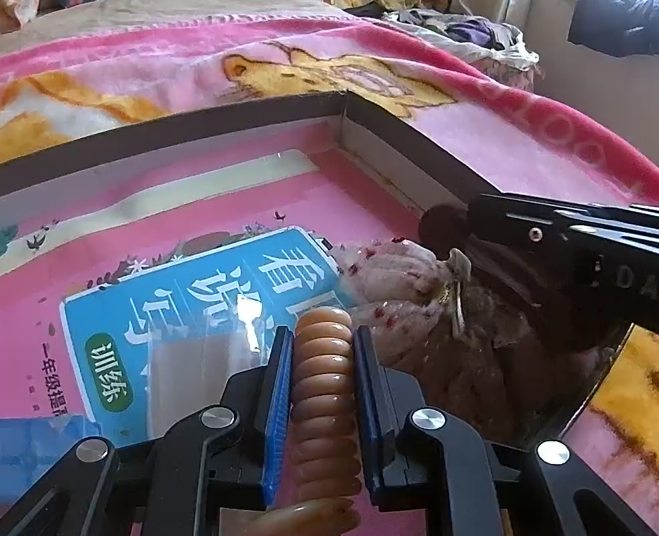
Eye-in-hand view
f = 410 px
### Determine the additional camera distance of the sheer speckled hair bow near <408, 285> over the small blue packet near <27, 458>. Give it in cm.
6.4 centimeters

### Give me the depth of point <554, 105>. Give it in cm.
35.4 centimeters

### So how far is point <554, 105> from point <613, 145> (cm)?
7.5 centimeters

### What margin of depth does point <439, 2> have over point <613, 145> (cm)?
104.7 centimeters

